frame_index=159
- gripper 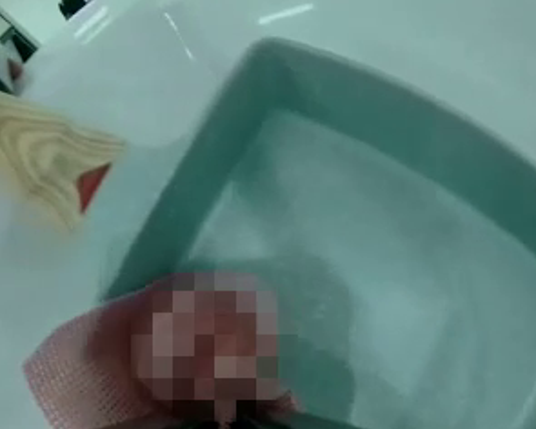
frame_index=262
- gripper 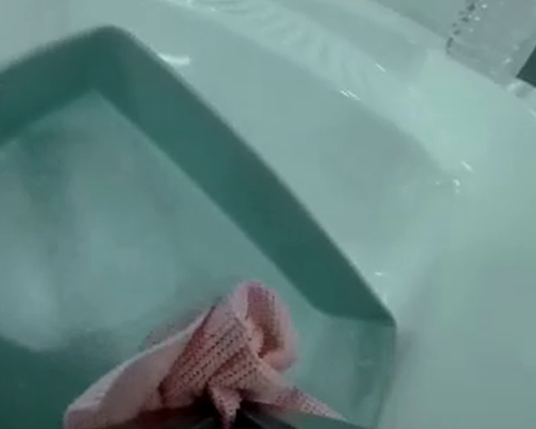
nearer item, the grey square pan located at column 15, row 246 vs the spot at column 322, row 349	The grey square pan located at column 15, row 246.
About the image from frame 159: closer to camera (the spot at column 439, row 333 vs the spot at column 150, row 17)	The spot at column 439, row 333.
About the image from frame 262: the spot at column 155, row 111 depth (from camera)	11.4 cm.
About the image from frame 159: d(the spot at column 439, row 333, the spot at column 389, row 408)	3.6 cm.
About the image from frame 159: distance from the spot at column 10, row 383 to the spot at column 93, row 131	14.4 cm.
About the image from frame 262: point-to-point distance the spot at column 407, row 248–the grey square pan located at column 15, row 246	18.9 cm.
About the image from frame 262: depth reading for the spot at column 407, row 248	15.5 cm.
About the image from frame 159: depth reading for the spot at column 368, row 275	10.7 cm.
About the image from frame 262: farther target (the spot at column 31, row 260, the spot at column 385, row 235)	The spot at column 385, row 235.
